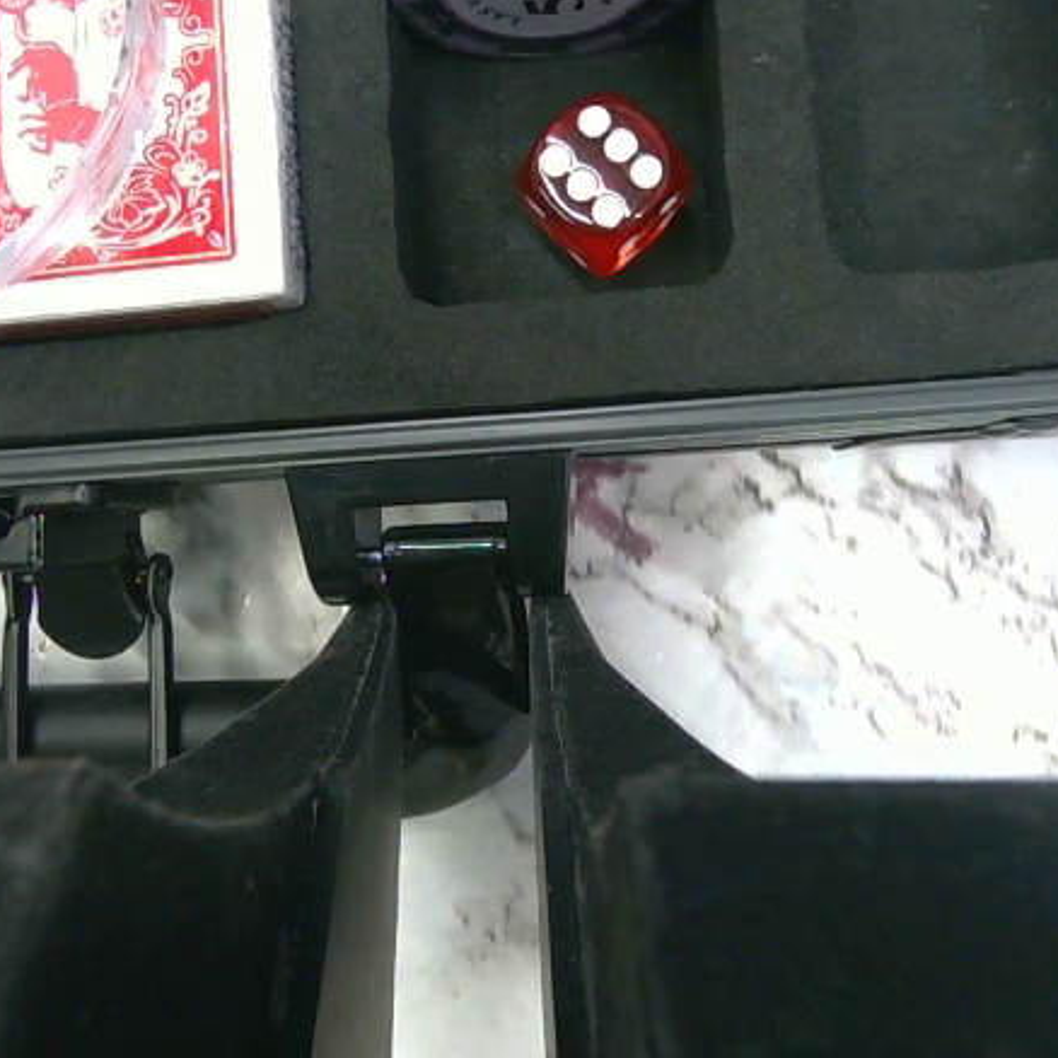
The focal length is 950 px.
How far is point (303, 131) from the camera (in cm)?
11.8
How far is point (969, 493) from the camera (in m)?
0.16
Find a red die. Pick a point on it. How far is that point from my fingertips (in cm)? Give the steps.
Where the fingertips would meet: at (479, 609), depth ≈ 14.9 cm
Red die: at (602, 177), depth ≈ 12.1 cm
Forward = object depth − fingertip depth = 12.1 − 14.9 = -2.8 cm
Right of the fingertips ≈ 1.7 cm
Down from the fingertips ≈ -5.9 cm
Total distance = √(forward² + right² + down²) = √((-2.8)² + 1.7² + (-5.9)²) = 6.7 cm
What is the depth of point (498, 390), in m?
0.11
